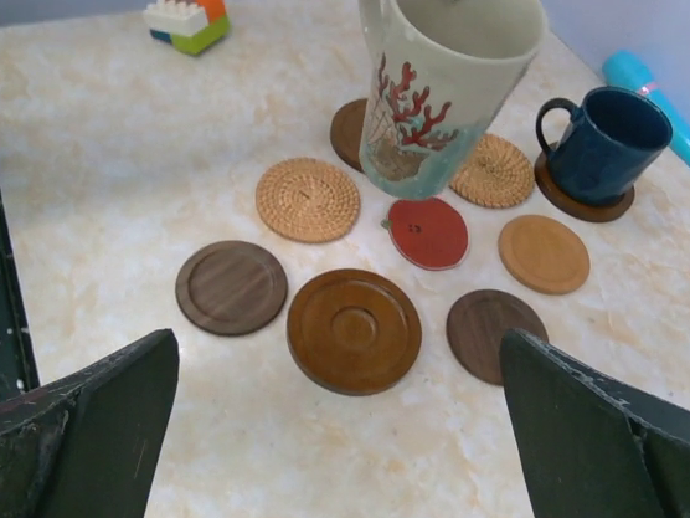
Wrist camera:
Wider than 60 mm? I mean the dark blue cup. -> yes
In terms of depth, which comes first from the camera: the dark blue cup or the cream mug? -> the cream mug
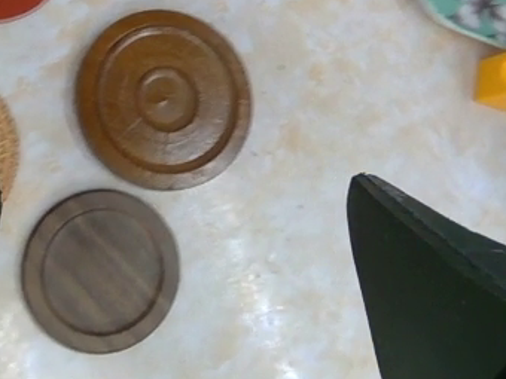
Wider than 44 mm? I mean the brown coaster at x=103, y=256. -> yes
